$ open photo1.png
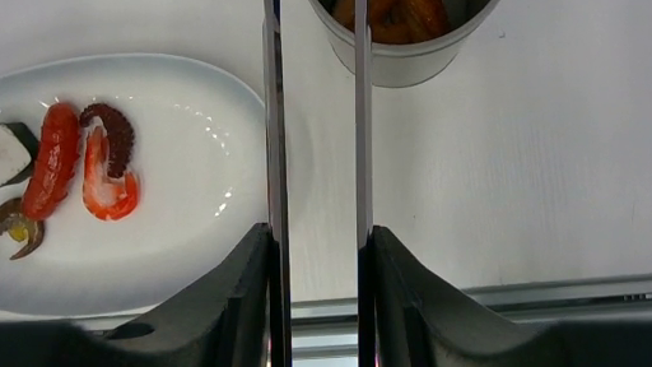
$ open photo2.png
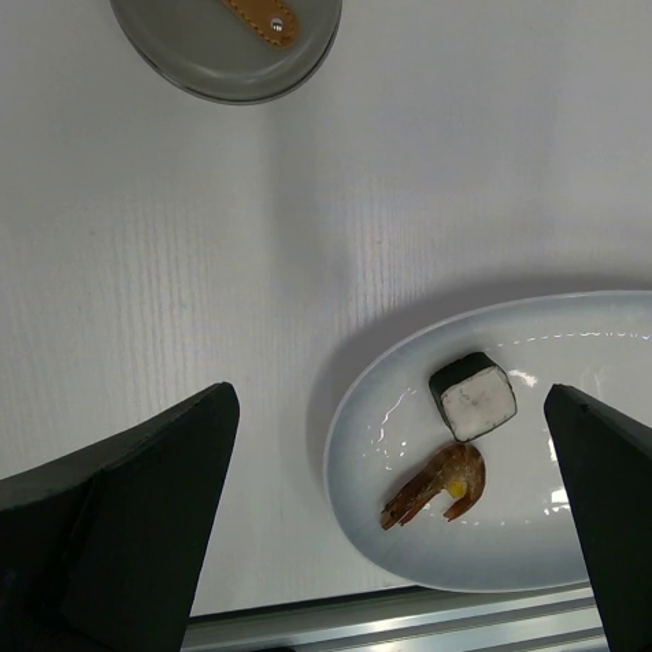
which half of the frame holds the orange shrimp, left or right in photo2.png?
Right.
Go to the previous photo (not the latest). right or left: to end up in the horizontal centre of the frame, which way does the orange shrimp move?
Right.
